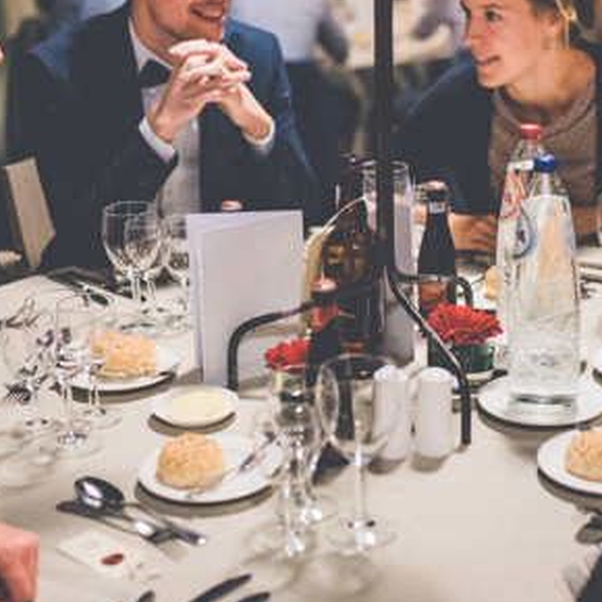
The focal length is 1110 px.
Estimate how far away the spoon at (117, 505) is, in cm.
132.4
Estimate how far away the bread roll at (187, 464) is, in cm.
135.4
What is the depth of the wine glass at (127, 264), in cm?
181.2
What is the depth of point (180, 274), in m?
1.871
